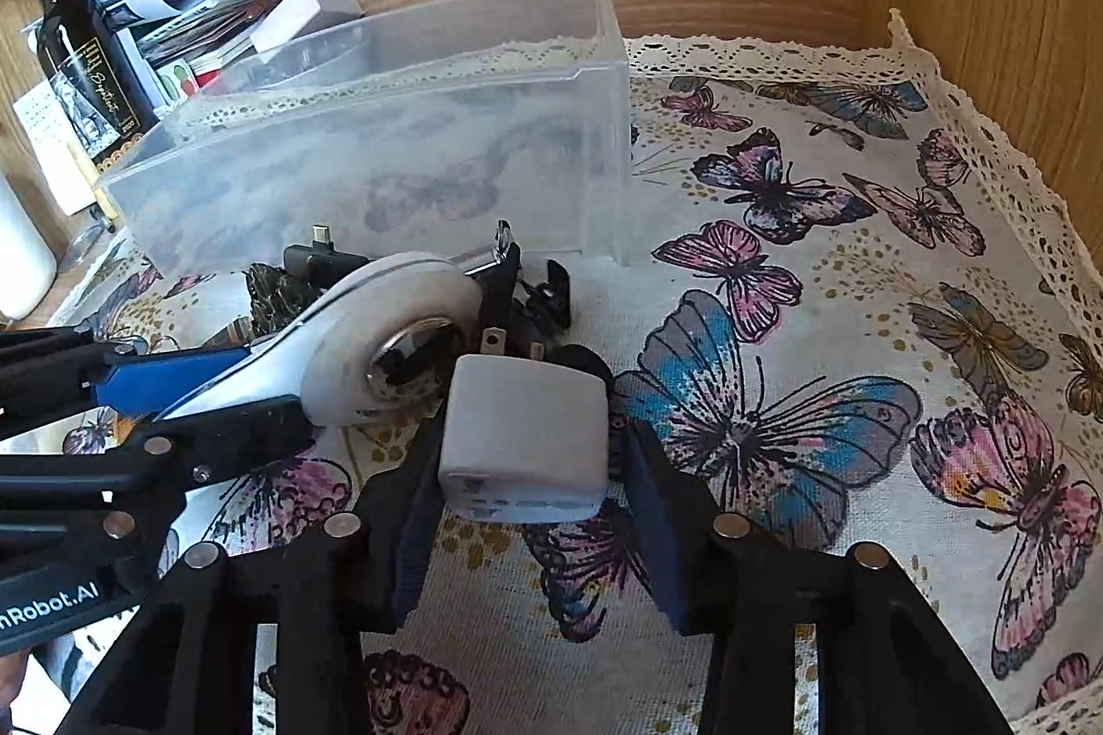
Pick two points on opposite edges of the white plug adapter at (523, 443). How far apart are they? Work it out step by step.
Real span ≈ 3.4 cm
Opposite edges: (444, 432), (607, 455)
Span in the image = √((607 - 444)² + (455 - 432)²) = 165 px
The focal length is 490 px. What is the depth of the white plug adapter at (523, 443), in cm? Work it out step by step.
Depth = focal length · real span / span in the image = 490 · 3.4 / 165 = 10.1 cm
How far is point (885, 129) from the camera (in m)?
0.212
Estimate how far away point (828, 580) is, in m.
0.059
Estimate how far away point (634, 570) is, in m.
0.102
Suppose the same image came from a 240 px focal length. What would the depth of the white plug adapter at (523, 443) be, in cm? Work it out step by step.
Depth = focal length · real span / span in the image = 240 · 3.4 / 165 = 4.9 cm
